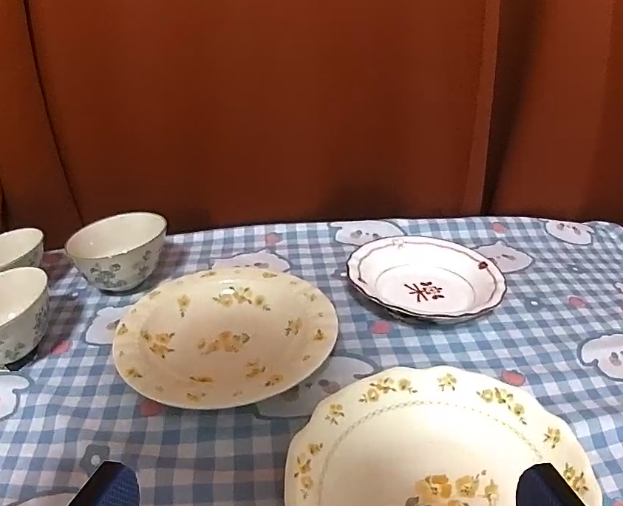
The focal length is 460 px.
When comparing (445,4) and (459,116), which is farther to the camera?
(459,116)

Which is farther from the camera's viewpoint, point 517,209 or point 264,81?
point 517,209

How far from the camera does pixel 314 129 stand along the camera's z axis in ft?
1.993

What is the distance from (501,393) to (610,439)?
11.7 centimetres

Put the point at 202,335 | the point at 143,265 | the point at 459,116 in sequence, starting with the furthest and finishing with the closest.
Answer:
the point at 459,116 > the point at 143,265 > the point at 202,335

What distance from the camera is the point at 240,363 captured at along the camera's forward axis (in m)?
0.395

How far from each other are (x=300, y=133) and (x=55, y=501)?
516 millimetres

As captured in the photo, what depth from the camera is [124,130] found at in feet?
1.864

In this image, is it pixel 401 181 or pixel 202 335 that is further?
pixel 401 181

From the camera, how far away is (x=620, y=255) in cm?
62.6

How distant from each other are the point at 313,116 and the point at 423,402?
408 mm

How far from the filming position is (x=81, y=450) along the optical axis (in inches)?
12.05

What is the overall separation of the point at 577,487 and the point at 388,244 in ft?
1.205

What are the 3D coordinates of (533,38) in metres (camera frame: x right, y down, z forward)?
(0.317, -0.333, 0.563)

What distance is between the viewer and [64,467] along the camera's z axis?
292mm

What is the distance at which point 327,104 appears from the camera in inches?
23.19

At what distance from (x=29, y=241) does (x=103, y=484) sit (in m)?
0.563

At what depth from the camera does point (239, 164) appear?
621 millimetres

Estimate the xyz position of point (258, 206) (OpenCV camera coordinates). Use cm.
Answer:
(-7.7, -6.9, 65.8)

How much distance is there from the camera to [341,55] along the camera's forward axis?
553mm

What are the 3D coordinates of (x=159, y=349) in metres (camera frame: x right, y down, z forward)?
(-0.142, 0.085, 0.401)

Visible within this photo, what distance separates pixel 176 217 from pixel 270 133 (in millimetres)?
184

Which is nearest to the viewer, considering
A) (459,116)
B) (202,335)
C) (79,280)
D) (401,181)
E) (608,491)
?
(608,491)
